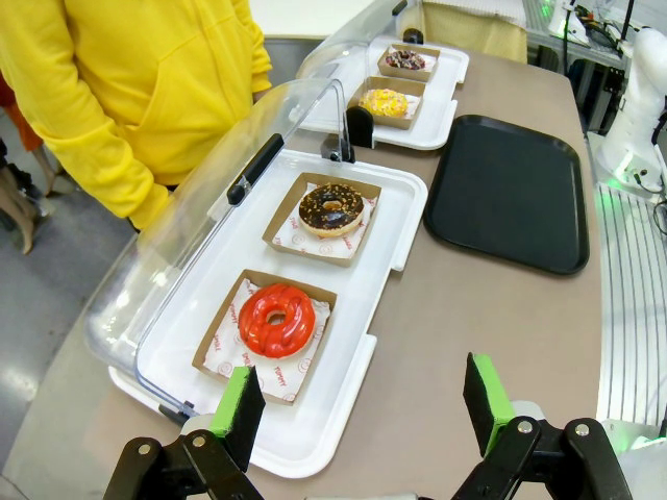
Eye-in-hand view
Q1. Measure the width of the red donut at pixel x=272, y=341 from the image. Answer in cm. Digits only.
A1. 8.9

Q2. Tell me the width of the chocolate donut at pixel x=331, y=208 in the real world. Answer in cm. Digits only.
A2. 9.0

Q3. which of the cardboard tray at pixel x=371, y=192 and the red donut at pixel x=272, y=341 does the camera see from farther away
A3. cardboard tray

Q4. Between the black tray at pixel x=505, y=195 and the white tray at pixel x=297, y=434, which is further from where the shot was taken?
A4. black tray

